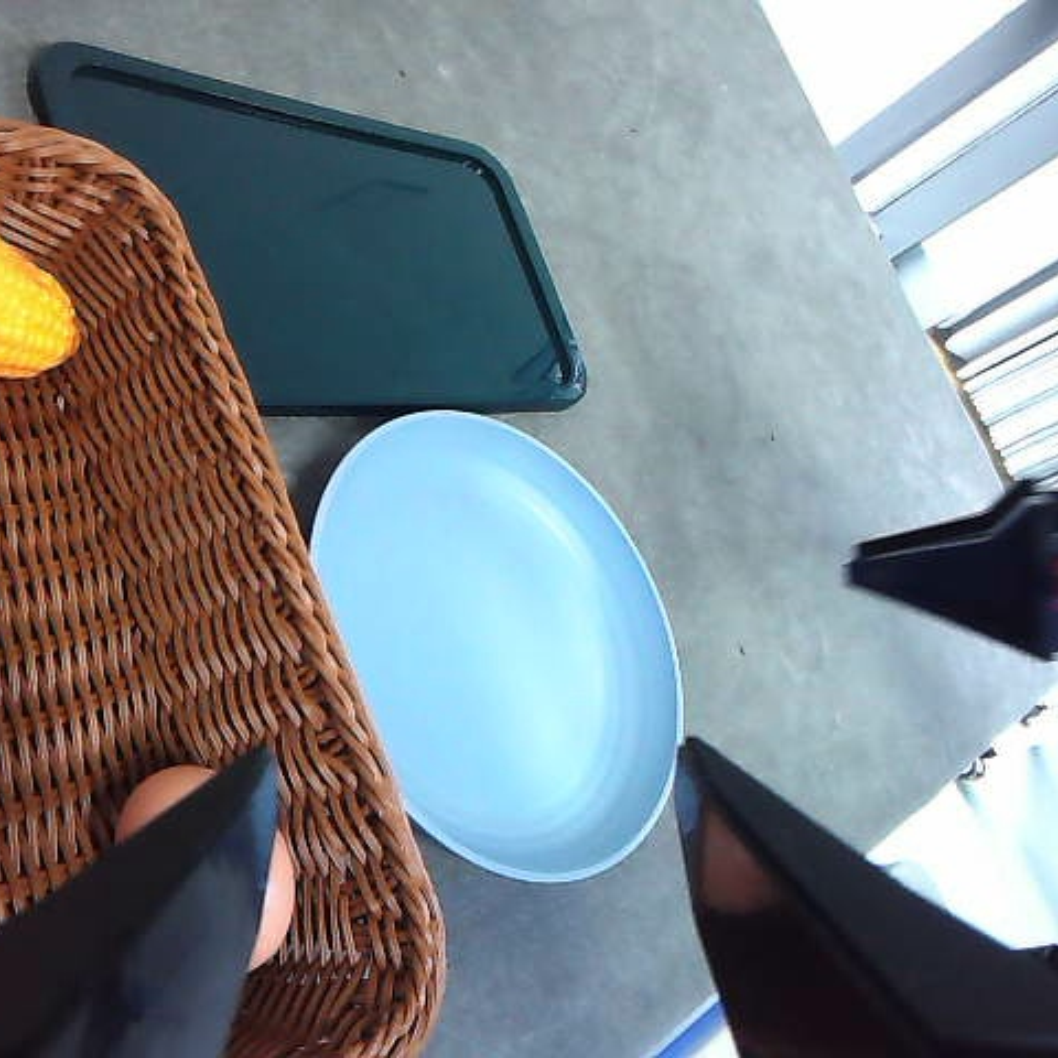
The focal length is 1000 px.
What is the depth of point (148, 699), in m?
0.316
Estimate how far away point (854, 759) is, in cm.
59.7
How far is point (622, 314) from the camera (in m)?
0.627
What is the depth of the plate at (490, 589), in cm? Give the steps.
Real size: about 20.5 cm
Edges: (424, 412), (597, 872)
Apparent size = sqrt((597 - 424)^2 + (872 - 412)^2) = 491 px
Depth = focal length * real size / apparent size = 1000 * 20.5 / 491 = 41.8 cm
